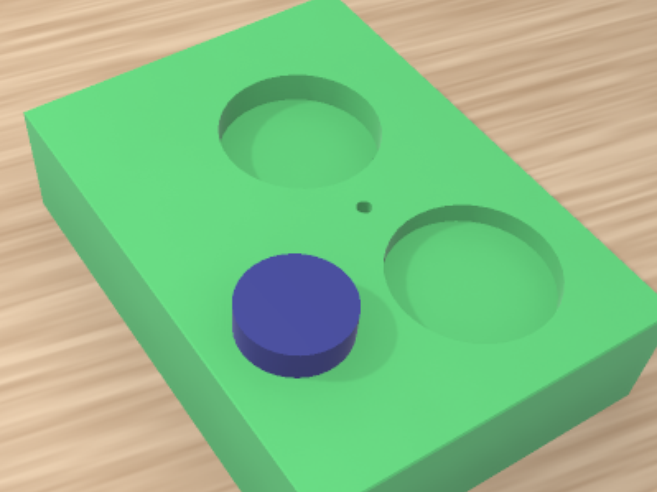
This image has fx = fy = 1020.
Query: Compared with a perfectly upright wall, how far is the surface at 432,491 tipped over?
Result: 0 deg
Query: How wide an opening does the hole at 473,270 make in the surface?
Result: 2 in
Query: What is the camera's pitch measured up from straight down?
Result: 41 deg
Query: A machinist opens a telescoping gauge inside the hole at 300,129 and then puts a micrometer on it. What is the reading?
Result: 2 in
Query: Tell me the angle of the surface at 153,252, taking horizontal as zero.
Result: 0 deg
